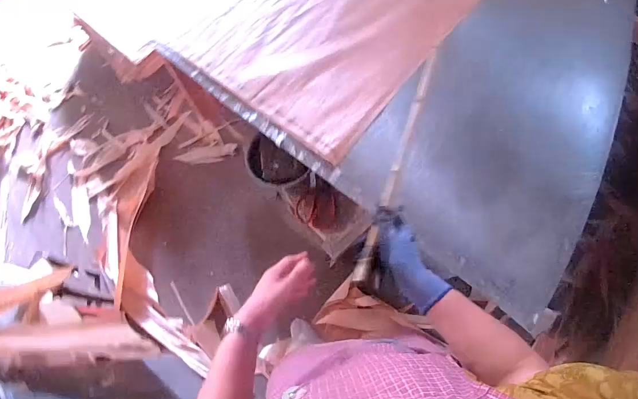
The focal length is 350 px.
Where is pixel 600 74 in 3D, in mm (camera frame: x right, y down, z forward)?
(803, -359, 722)

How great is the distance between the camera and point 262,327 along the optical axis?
480 millimetres

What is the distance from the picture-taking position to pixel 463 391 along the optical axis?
0.24 meters

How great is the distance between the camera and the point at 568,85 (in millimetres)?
725

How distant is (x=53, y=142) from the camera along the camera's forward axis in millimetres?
1545

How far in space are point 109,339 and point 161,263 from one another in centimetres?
57.1

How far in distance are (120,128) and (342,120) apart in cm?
146.2

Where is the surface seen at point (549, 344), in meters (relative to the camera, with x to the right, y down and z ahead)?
(0.951, 0.630, 1.153)

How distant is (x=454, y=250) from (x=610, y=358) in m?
1.06

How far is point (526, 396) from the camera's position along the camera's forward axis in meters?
0.21

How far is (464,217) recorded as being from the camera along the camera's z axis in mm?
657

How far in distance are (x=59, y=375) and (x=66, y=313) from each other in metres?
0.29

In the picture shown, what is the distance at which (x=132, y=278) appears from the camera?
1.35 m

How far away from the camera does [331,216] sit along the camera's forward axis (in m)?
0.86

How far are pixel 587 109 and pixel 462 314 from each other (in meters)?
0.70

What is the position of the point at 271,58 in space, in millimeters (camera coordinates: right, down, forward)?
(-121, -346, 812)

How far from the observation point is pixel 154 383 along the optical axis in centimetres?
86.7

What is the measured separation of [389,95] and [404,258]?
409mm
